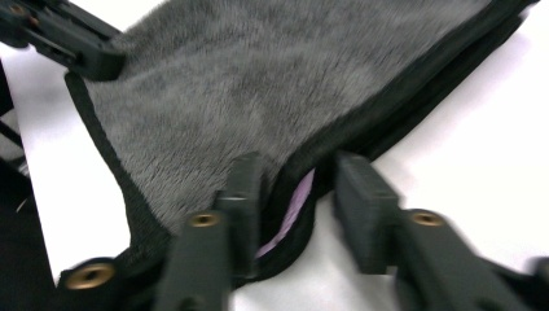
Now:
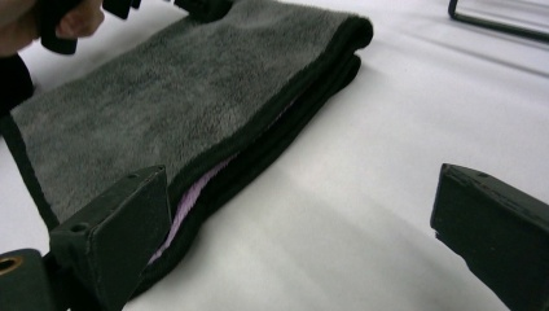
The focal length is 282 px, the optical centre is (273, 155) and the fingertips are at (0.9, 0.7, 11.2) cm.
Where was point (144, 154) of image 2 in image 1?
[239, 120]
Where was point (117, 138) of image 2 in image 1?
[196, 96]
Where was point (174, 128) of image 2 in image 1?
[282, 88]
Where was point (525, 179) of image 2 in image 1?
out of view
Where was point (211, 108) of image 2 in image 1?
[333, 64]
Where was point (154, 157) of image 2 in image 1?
[255, 124]
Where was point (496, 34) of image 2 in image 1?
out of view
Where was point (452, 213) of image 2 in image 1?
out of view
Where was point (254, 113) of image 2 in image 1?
[395, 75]
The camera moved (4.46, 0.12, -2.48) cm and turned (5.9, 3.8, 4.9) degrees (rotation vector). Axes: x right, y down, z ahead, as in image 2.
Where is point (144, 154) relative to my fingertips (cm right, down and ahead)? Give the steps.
In image 1: (239, 120)
Lens distortion: small
Without the rotation = (239, 120) rotated by (-5.9, -3.8, -4.9) degrees = (219, 153)
Shift in x = 219 - 144 = 75 px
Pixels from centre = 219 - 273 = -54 px
Depth = (focal length × move right - pixels from centre × move ahead) / shift = (282 × 4.46 - (-54) × (-2.48)) / 75 = (1257.72 - 133.92) / 75 = 1123.8 / 75 = 15.0 cm
Right of the camera = (x - centre x) × depth / focal length = (144 - 273) × 15.0 / 282 = -6.9 cm
Down from the camera = (y - centre y) × depth / focal length = (154 - 155) × 15.0 / 282 = -0.1 cm
From the fingertips = (right, down, depth) - fingertips = (-6.9, -0.1, 15.0) - (0.9, 0.7, 11.2) = (-7.8, -0.8, 3.8) cm
If I closed now, would that point be between the fingertips? no
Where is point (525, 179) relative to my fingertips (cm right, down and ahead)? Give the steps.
In image 1: out of view, so can't triangulate
Depth ≈ 12.0 cm
Right of the camera = (x - centre x) × depth / focal length = (525 - 273) × 12.0 / 282 = 10.7 cm
Down from the camera = (y - centre y) × depth / focal length = (179 - 155) × 12.0 / 282 = 1.0 cm
From the fingertips = (right, down, depth) - fingertips = (10.7, 1.0, 12.0) - (0.9, 0.7, 11.2) = (9.8, 0.3, 0.8) cm
If I closed now, would that point be between the fingertips? no
